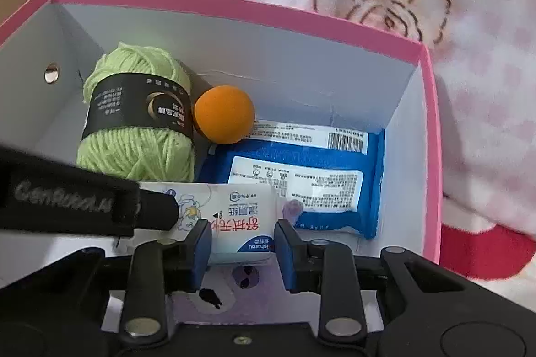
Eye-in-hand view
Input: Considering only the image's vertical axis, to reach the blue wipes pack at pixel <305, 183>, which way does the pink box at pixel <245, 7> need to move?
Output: down
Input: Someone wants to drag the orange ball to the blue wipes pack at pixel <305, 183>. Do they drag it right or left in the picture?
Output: right
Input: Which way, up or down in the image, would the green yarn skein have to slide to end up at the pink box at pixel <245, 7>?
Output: up
